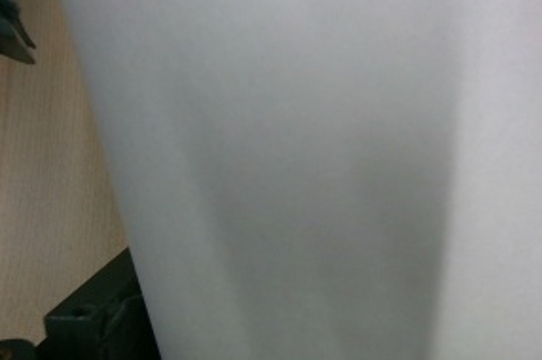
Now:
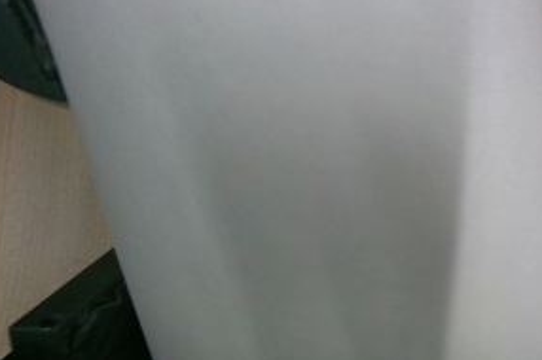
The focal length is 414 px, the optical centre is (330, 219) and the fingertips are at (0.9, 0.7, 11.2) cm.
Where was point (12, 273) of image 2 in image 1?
[7, 259]
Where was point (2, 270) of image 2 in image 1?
out of view
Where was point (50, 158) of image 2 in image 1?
[44, 150]
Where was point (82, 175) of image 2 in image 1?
[75, 167]
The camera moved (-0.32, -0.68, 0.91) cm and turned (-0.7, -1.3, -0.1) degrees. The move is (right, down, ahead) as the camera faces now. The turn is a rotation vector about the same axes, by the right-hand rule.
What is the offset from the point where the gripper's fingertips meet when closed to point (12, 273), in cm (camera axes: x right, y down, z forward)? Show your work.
Same point in image 1: (7, 259)
Lens distortion: small
Corrected for the turn = (7, 259) rotated by (0.7, 1.3, 0.1) degrees = (22, 253)
Shift in y = 253 - 273 = -20 px
Pixels from centre = 253 - 219 = 34 px
Depth = (focal length * move down - pixels from centre * move ahead) / shift = (414 * (-0.68) - 34 * 0.91) / (-20) = (-281.52 - 30.94) / (-20) = -312.46 / (-20) = 15.6 cm
Right of the camera = (x - centre x) * depth / focal length = (12 - 330) * 15.6 / 414 = -12.0 cm
Down from the camera = (y - centre y) * depth / focal length = (273 - 219) * 15.6 / 414 = 2.0 cm
Offset = (right, down, depth) - fingertips = (-12.0, 2.0, 15.6) - (0.9, 0.7, 11.2) = (-12.9, 1.3, 4.4) cm
Would the fingertips close on that exact spot? no
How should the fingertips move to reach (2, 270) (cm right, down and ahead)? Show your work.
Same point in image 1: out of view, so can't triangulate
Estimated depth ~ 14.8 cm
Right of the camera ~ -11.9 cm
Down from the camera ~ 1.8 cm
Offset = (right, down, depth) - fingertips = (-11.9, 1.8, 14.8) - (0.9, 0.7, 11.2) = (-12.8, 1.1, 3.6) cm
Would the fingertips close on that exact spot? no
